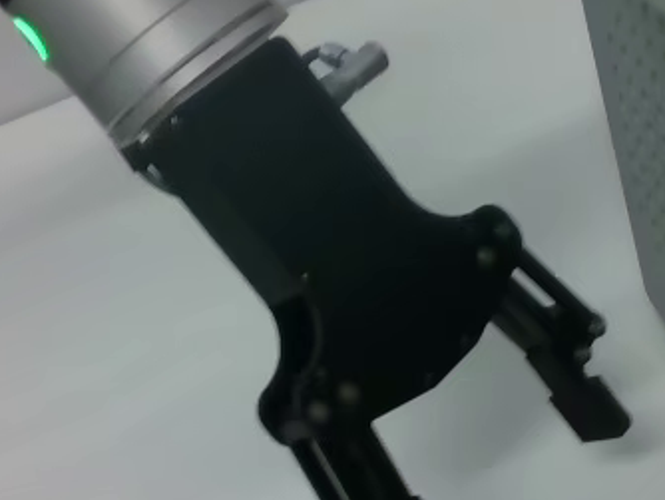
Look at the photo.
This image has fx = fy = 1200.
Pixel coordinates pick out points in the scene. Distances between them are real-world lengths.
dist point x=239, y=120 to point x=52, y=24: 5.2 centimeters.
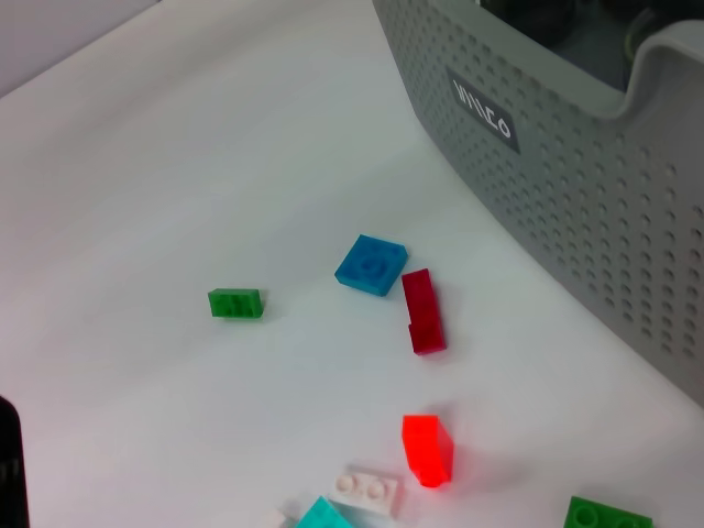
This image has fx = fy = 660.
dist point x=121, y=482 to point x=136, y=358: 8.1 centimeters.
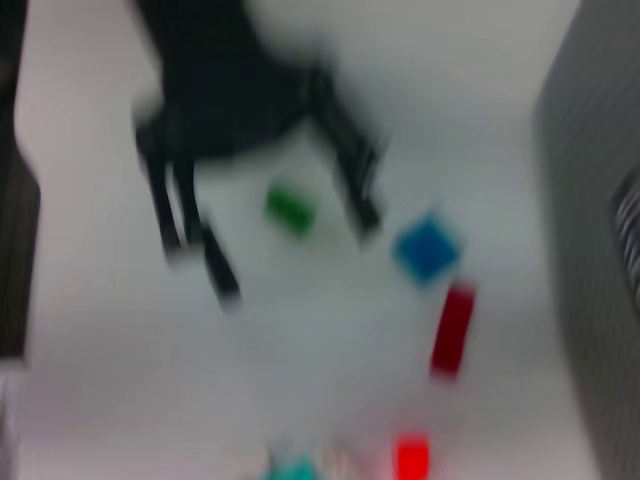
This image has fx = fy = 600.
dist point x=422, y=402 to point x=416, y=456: 3.7 centimeters.
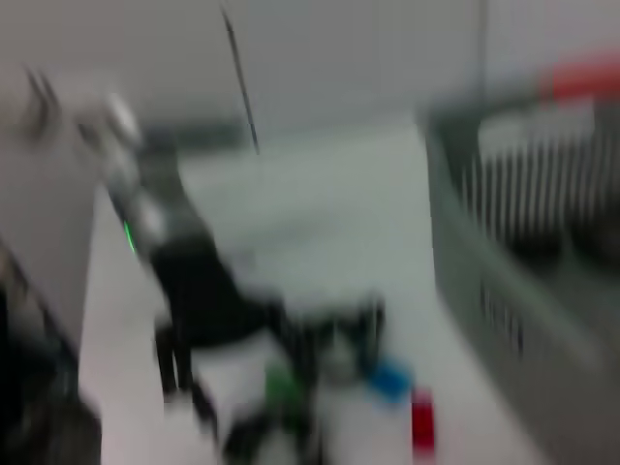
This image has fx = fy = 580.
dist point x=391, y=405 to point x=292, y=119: 46.4 centimeters.
